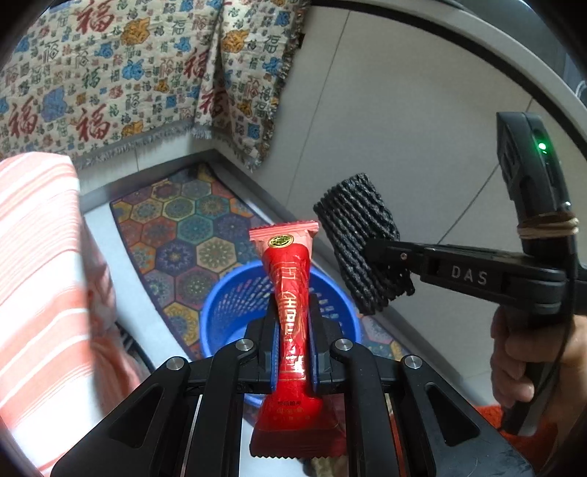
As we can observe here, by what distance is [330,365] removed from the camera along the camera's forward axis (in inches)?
2.78

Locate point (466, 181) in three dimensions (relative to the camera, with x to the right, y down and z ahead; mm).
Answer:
(331, -115, 322)

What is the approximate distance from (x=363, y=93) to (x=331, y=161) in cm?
19.3

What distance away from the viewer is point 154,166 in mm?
741

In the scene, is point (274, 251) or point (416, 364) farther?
point (274, 251)

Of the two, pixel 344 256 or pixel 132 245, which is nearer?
pixel 344 256

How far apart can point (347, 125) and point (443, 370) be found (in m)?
0.761

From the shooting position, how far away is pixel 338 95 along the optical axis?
1.423ft

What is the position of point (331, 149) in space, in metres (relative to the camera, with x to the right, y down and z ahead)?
(0.098, -0.229, 0.520)

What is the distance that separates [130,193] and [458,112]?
105.8 centimetres

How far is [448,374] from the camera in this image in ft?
1.645

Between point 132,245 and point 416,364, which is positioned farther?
point 132,245

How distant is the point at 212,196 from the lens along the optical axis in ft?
2.761

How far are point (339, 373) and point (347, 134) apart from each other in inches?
20.14

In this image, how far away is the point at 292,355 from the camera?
8.3 centimetres

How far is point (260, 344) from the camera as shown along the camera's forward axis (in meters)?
0.079

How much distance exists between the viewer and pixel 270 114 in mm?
560

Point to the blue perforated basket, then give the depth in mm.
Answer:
(226,309), 405 mm
